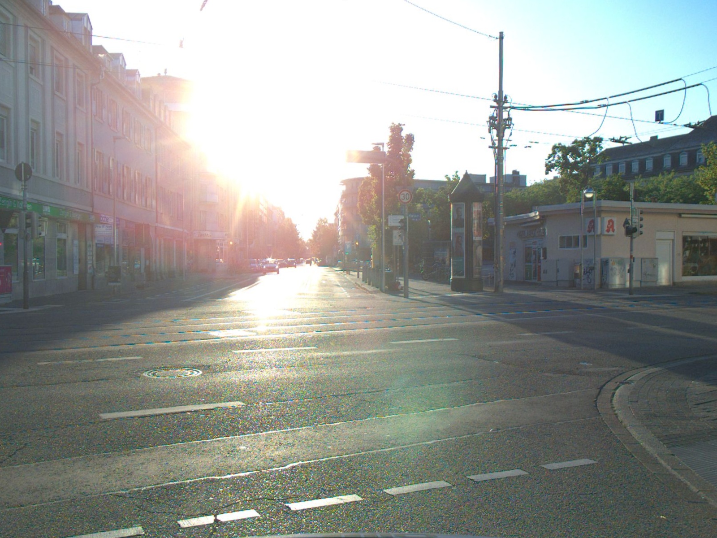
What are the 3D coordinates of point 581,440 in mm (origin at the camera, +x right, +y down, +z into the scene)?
(1926, 1412, 6308)

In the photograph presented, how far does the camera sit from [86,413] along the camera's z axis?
7133 millimetres

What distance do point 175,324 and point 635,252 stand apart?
20.0 metres

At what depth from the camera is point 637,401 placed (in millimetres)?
7884

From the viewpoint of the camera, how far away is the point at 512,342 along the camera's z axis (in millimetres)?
12974

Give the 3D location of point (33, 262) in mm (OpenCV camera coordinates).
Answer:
(-13296, -248, 29323)

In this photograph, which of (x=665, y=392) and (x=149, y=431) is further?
(x=665, y=392)

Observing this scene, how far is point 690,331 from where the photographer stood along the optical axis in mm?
15033

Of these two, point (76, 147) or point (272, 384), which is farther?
point (76, 147)

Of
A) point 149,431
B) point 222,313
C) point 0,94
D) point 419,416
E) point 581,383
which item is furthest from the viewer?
point 0,94

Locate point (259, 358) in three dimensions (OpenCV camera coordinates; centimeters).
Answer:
(-149, 129, 1085)

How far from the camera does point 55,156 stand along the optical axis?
32.0m

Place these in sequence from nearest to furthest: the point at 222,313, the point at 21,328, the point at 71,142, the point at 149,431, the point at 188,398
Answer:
the point at 149,431, the point at 188,398, the point at 21,328, the point at 222,313, the point at 71,142

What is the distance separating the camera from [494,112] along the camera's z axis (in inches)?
1263

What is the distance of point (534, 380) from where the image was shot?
363 inches

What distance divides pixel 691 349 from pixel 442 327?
16.2 ft

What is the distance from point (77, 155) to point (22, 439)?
3146 centimetres

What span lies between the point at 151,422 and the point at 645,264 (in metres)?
33.5

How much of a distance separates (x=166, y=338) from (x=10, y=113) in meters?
18.2

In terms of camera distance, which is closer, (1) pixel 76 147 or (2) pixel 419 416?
(2) pixel 419 416

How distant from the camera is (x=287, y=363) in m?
10.3

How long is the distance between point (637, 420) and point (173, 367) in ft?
20.0

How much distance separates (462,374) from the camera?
9.67 m
